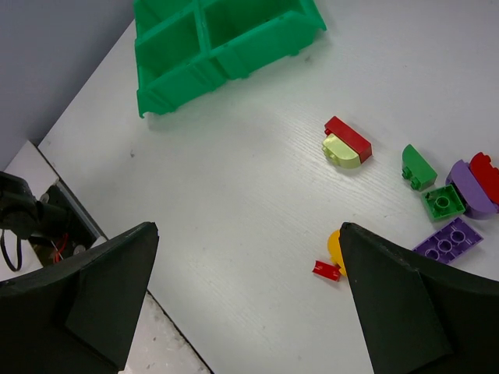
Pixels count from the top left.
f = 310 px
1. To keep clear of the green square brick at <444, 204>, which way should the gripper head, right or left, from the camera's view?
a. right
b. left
b. left
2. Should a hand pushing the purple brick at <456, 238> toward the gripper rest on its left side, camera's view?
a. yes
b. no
b. no
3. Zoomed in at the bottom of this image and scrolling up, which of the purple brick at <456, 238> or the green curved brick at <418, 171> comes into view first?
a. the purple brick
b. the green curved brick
a. the purple brick
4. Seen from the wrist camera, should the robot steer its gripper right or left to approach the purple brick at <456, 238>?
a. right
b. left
a. right
